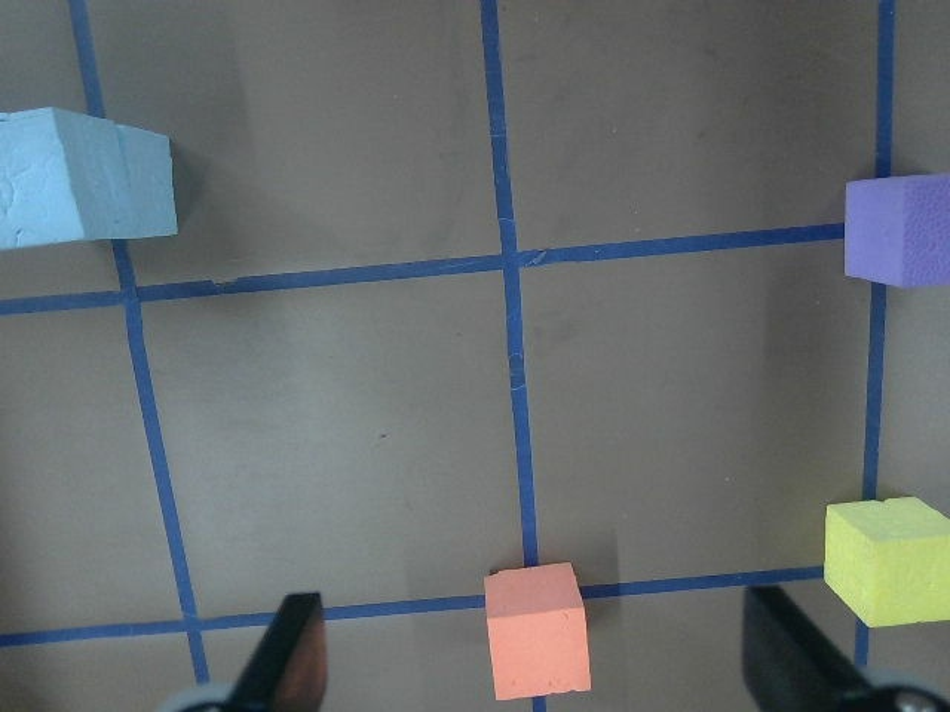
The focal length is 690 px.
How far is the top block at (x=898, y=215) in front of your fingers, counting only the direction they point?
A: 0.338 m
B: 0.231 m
B
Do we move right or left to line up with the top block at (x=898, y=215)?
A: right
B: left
A
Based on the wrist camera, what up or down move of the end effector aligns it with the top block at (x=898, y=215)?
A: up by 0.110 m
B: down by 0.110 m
A
